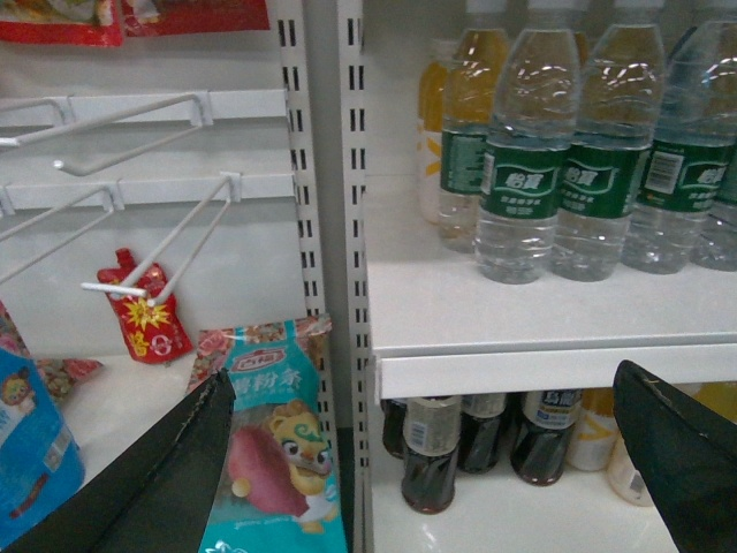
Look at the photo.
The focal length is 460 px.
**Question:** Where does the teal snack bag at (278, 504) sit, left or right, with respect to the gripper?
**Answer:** left

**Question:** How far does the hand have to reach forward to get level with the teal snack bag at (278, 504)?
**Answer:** 20.1cm

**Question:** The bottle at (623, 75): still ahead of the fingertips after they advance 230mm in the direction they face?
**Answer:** yes

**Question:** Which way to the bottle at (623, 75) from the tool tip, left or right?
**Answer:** right

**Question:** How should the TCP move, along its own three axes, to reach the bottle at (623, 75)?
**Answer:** right: 17.2cm, up: 3.4cm and forward: 28.9cm

